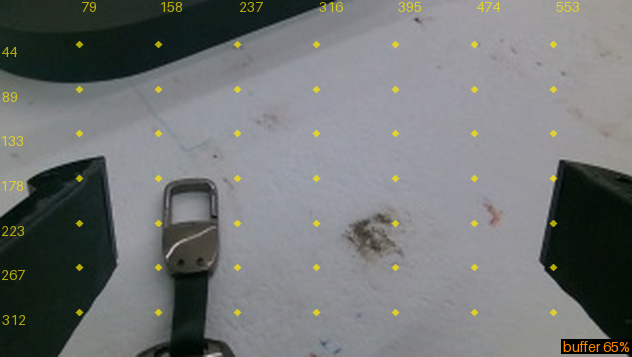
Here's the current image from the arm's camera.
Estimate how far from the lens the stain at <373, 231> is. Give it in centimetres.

About 19 cm.

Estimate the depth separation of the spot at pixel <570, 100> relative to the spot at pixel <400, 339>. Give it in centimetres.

9 cm more distance.

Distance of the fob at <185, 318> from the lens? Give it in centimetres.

Maybe 15 cm.

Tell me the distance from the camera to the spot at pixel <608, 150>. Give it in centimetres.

It's roughly 24 cm from the lens.

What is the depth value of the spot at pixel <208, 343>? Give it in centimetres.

It's about 14 cm away.

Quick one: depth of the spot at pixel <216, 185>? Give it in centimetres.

19 cm.

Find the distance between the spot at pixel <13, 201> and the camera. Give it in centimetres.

The camera is 17 cm from the spot at pixel <13, 201>.

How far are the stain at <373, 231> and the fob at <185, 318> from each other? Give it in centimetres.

Roughly 8 cm.

